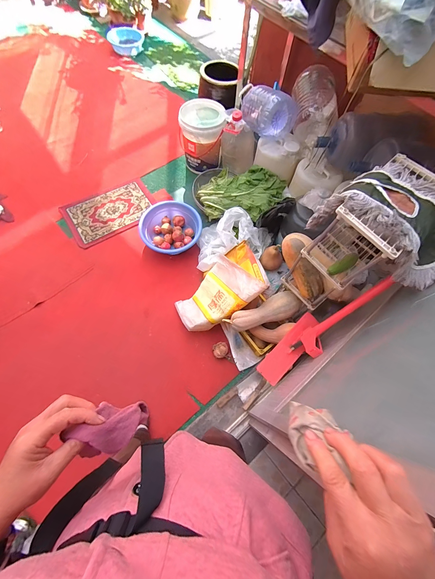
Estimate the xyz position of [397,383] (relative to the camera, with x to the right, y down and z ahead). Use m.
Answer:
(0.668, 0.351, 0.907)

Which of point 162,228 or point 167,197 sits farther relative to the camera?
point 167,197

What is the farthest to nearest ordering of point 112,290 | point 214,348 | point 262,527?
point 112,290 > point 214,348 > point 262,527

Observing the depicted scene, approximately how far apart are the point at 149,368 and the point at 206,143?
1625 millimetres

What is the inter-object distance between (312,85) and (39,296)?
2240mm

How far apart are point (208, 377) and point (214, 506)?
1.10m

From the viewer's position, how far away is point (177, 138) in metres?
2.24

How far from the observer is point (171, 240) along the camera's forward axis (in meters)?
1.68

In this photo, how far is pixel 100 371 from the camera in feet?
4.83

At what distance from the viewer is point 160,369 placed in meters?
1.45

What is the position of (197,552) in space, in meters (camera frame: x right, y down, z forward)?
(-0.019, 0.241, 0.224)

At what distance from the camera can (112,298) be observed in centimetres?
158.1

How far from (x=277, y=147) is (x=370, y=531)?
1813 millimetres

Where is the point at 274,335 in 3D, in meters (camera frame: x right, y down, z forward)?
(0.300, 0.243, 1.274)

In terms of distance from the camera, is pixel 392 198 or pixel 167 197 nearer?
pixel 392 198

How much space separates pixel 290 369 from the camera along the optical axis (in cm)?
125.5

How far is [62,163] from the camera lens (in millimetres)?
2062

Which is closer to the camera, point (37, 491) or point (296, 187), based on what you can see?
point (37, 491)

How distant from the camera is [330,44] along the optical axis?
1187mm

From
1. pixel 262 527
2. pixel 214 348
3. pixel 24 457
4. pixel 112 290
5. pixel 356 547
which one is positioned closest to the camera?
pixel 356 547

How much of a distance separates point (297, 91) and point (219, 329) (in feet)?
5.11

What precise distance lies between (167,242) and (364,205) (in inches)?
48.09

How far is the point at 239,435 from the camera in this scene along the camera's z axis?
120.9 centimetres
